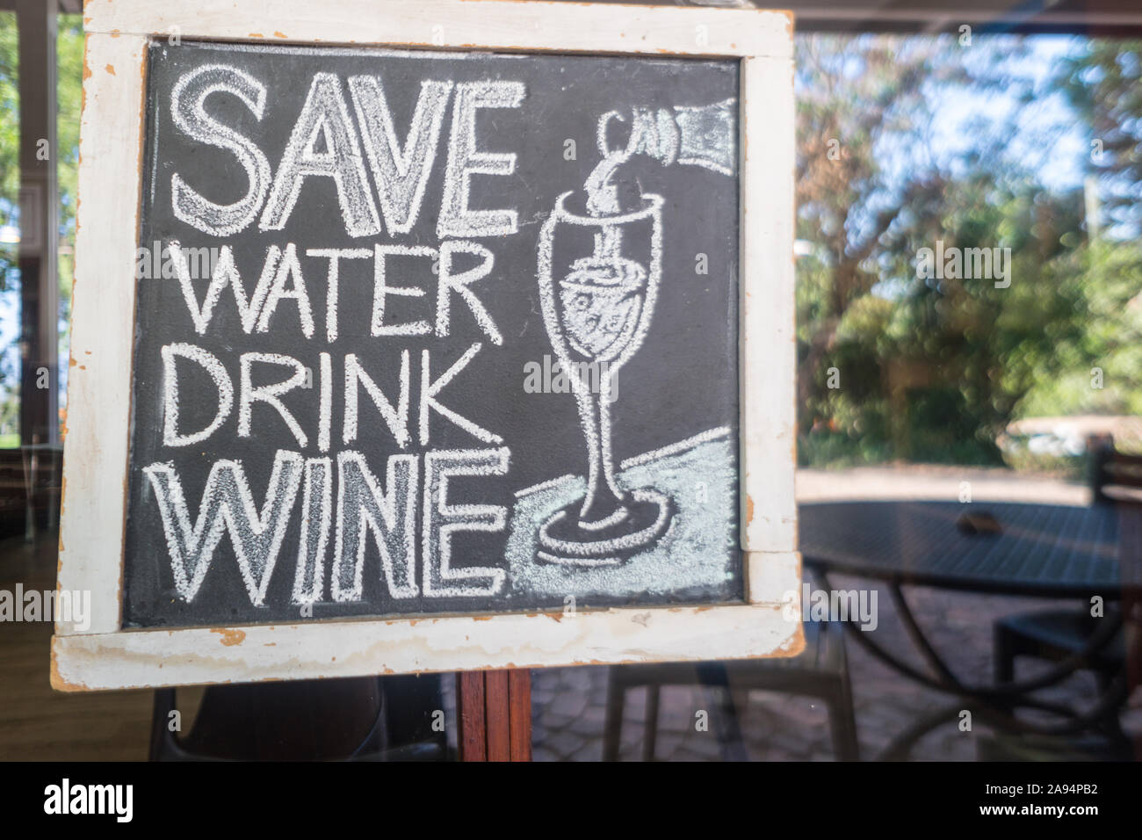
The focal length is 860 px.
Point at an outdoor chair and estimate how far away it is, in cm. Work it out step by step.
Position in the image: (738, 684)
Endpoints: (608, 706), (848, 679)
Size in pixels = √((848 - 608)² + (706 - 679)²) = 242 px
True size ≈ 59.2 cm
Depth = focal length × true size / size in pixels = 860 × 59.2 / 242 = 210.4 cm
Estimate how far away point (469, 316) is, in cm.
127.1
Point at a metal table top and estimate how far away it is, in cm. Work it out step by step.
Position in the image: (974, 559)
Endpoints: (803, 535), (1138, 559)
Size in pixels = √((1138 - 803)² + (559 - 535)²) = 336 px
True size ≈ 92.3 cm
Depth = focal length × true size / size in pixels = 860 × 92.3 / 336 = 236.2 cm
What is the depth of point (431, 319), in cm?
126.6
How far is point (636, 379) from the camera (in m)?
1.30
